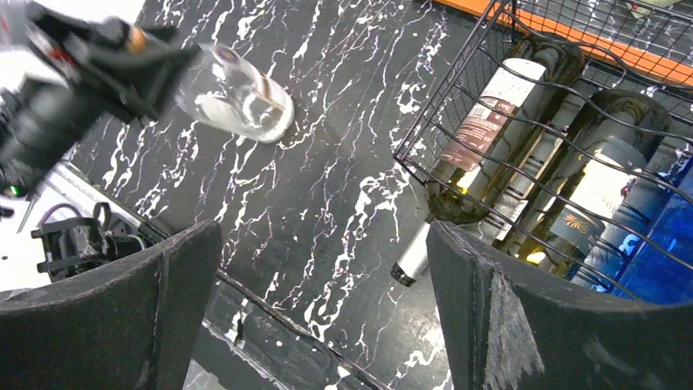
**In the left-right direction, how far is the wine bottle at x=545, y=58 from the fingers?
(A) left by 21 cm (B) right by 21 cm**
(B) right by 21 cm

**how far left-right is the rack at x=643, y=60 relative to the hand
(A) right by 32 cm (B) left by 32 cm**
(A) right by 32 cm

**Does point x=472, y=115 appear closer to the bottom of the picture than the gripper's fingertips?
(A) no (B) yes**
(A) no

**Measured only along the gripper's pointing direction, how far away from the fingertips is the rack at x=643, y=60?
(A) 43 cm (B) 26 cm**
(B) 26 cm

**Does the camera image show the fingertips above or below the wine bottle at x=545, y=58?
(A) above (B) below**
(B) below

